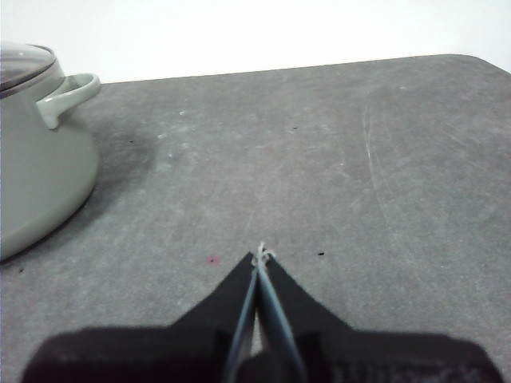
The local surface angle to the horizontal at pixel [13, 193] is 86 degrees.
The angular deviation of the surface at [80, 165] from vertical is 0 degrees.
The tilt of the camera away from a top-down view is 56 degrees.
